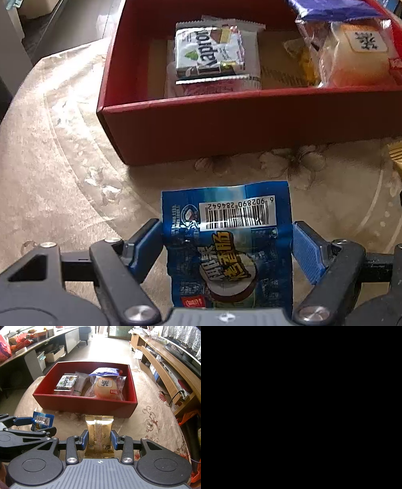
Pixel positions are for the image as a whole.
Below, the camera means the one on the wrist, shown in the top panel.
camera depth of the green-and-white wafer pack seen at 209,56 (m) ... 0.234
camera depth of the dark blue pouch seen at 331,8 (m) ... 0.215
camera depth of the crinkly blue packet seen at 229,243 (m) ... 0.138
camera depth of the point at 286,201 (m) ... 0.144
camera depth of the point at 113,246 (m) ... 0.103
